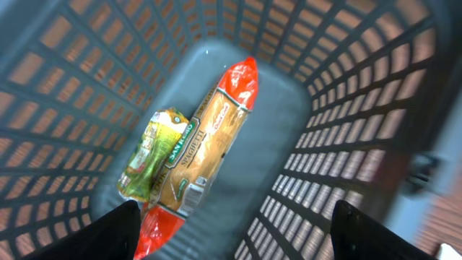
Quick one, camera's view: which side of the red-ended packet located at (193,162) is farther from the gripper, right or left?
Left.

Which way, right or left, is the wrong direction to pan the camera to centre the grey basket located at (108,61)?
Right.

